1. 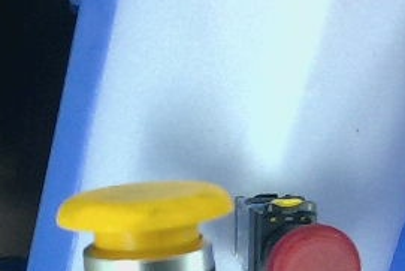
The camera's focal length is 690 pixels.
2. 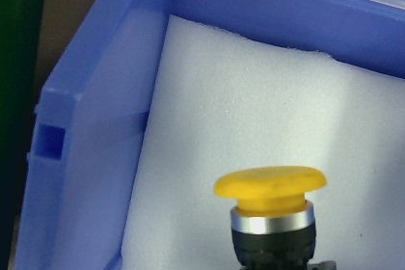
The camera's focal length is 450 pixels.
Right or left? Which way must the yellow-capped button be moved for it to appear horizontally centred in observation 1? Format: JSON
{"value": "right"}
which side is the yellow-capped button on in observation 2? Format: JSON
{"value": "right"}
